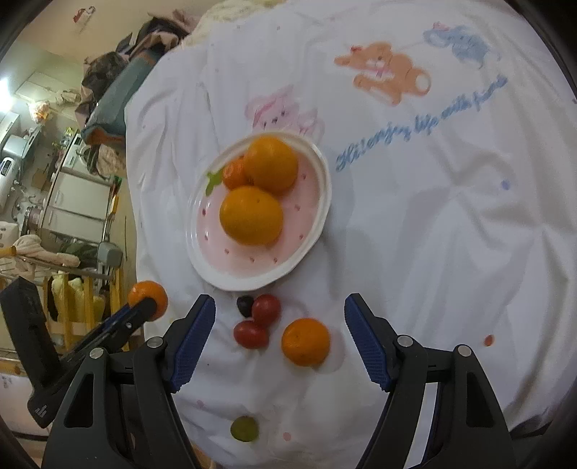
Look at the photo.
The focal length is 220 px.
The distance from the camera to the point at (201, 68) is 41.8 cm.
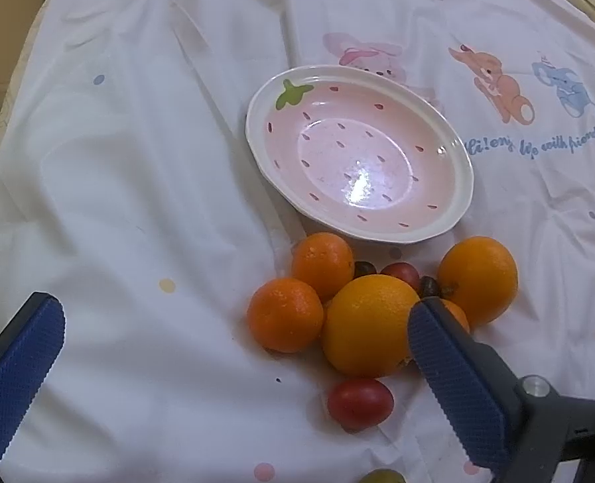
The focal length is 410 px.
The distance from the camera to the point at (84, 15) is 33.3 cm.
